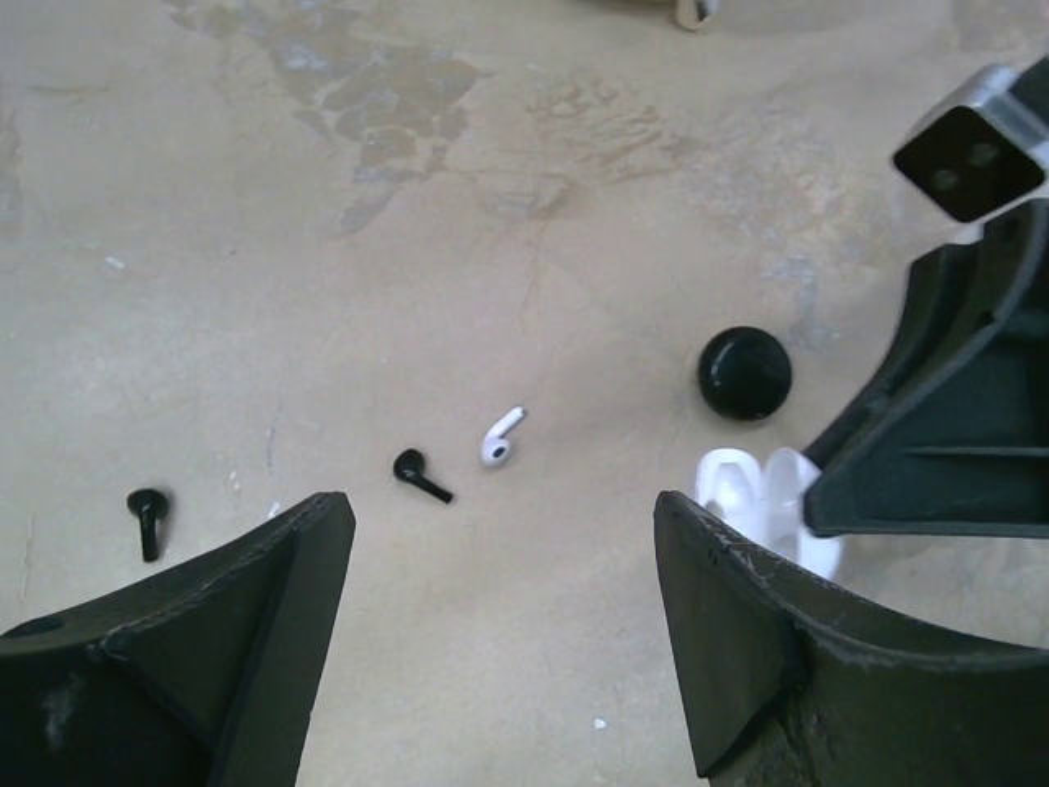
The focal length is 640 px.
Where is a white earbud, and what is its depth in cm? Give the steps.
Pixel: (497, 446)
Endpoints: (488, 466), (512, 410)
Size in pixels = sqrt((512 - 488)^2 + (466 - 410)^2) = 61 px
True size ≈ 3.0 cm
Depth = focal length * true size / size in pixels = 640 * 3.0 / 61 = 31.5 cm
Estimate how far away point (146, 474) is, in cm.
29.0
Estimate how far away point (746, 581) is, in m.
0.09
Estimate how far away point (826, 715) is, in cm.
6.2
